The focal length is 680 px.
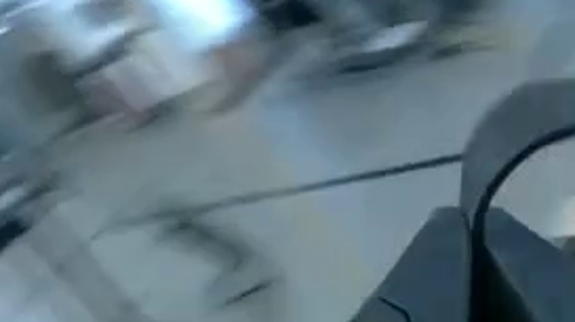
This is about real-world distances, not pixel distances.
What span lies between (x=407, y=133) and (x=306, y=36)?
4.541 ft

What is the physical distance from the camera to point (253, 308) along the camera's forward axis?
3082mm

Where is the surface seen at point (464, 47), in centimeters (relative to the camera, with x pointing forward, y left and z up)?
(417.7, -112.3, 71.9)

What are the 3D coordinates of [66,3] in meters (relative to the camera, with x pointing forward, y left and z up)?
(4.200, 1.277, 0.937)

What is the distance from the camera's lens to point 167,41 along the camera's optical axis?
447.2 centimetres

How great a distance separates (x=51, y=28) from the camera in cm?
416.9

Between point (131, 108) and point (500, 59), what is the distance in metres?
2.250

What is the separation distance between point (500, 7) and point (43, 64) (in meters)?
2.807

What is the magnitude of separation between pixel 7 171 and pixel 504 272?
9.418 feet

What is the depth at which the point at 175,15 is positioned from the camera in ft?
14.704

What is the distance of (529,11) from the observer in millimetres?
3953

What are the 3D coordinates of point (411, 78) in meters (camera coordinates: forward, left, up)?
(4.251, -0.795, 0.521)

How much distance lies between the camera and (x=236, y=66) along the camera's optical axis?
463.9 cm

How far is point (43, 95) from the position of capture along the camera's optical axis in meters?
4.139

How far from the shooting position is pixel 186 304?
3539 millimetres

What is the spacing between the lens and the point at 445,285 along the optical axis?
0.250 ft

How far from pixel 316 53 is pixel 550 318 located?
15.566ft

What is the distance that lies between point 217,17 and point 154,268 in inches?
64.78
